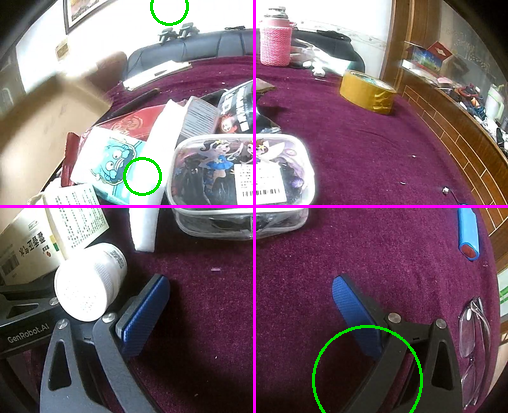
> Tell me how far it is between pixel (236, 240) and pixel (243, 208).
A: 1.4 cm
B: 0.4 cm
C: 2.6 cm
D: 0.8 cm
C
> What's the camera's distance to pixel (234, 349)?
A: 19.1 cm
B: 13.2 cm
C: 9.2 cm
C
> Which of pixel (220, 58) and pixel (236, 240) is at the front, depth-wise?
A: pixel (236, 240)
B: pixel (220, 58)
A
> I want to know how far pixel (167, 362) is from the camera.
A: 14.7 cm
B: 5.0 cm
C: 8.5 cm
C
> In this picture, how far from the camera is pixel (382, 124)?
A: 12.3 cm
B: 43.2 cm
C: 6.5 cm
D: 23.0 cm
D
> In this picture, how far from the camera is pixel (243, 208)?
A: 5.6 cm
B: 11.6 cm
B
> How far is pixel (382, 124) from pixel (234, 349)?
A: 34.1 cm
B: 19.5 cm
A
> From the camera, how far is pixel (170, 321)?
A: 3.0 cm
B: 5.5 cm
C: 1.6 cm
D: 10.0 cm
D
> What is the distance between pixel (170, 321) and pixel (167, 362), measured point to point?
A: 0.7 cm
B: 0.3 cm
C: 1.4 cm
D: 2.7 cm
D
